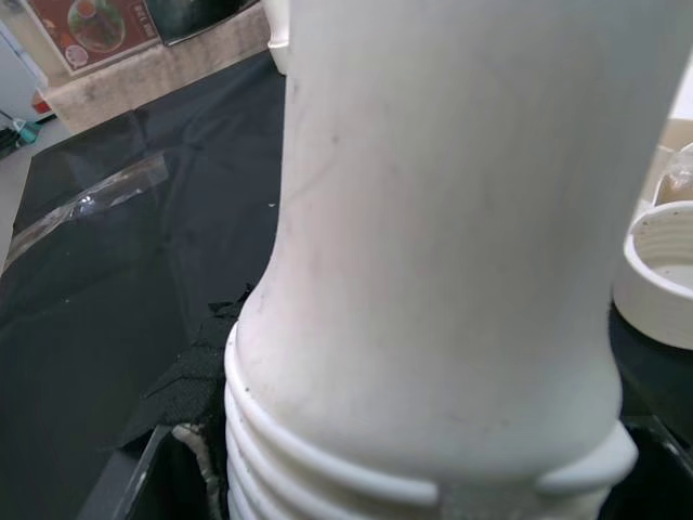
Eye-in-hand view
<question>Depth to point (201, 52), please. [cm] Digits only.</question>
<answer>85.4</answer>
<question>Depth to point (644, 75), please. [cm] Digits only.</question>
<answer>4.4</answer>
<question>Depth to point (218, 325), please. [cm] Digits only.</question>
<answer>7.8</answer>
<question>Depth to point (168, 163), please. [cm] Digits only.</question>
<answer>44.5</answer>
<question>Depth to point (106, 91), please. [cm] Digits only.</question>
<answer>81.6</answer>
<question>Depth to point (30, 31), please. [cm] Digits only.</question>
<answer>77.5</answer>
